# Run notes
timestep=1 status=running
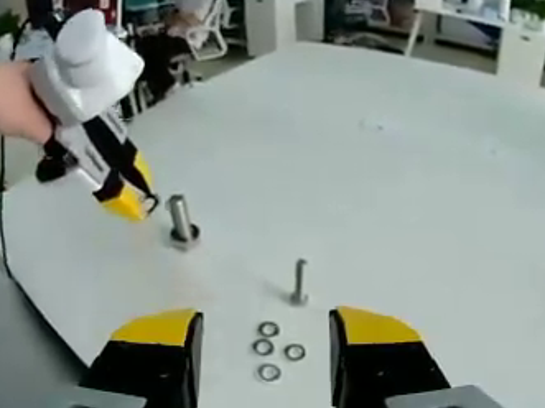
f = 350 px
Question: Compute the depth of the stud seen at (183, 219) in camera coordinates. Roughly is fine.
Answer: approx. 372 millimetres

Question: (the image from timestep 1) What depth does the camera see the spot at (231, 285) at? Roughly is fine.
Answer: approx. 350 millimetres

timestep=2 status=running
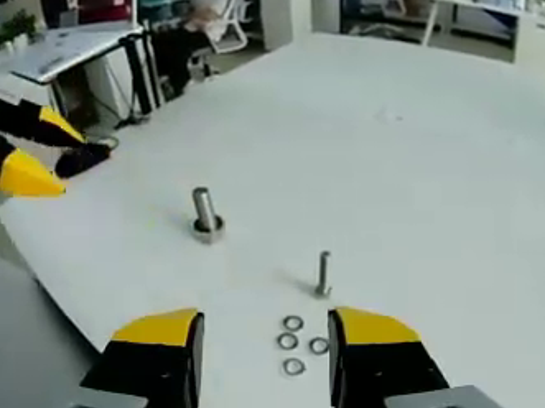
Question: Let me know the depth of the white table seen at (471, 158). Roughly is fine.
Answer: approx. 477 millimetres

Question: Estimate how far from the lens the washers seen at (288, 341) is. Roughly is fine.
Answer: approx. 291 millimetres

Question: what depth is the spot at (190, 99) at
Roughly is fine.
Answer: approx. 736 millimetres

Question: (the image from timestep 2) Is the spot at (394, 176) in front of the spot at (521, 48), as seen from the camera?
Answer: yep

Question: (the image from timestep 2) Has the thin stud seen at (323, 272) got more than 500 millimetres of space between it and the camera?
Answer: nope

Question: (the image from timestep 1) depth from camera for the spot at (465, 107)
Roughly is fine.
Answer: approx. 687 millimetres

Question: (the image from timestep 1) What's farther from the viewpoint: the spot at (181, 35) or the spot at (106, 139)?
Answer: the spot at (181, 35)

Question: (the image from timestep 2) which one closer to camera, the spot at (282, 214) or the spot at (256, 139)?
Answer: the spot at (282, 214)

